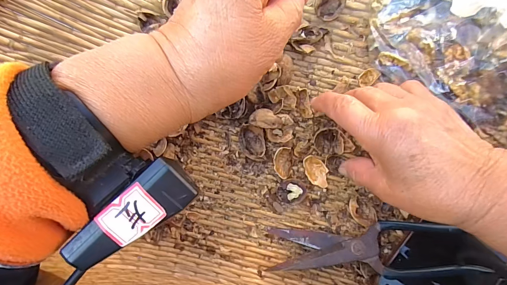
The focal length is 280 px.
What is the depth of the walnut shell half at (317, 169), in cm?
28.9
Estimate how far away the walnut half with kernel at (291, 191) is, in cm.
28.5
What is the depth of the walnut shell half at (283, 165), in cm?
28.7
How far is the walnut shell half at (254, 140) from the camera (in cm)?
29.0
